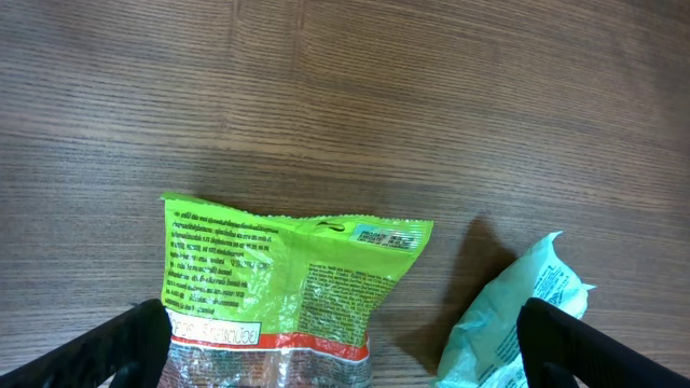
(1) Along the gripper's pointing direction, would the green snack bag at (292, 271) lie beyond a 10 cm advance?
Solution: no
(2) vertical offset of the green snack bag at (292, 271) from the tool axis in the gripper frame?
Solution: 4.3 cm down
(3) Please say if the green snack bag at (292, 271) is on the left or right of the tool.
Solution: left
